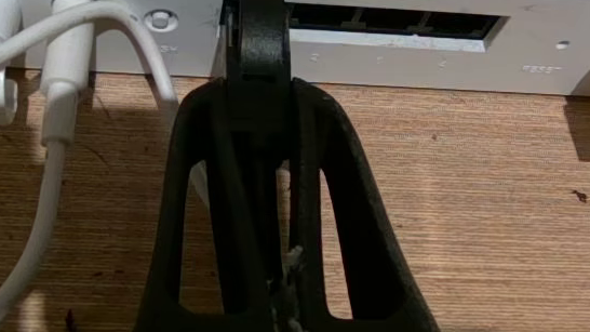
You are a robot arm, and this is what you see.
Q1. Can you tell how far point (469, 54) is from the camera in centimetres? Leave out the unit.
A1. 14.9

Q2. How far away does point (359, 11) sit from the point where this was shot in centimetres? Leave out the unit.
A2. 13.8

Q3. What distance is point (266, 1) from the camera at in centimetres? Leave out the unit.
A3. 12.5

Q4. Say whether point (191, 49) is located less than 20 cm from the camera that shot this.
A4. Yes.

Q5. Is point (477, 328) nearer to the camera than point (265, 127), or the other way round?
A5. point (265, 127)

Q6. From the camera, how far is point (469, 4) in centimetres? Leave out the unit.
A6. 13.4

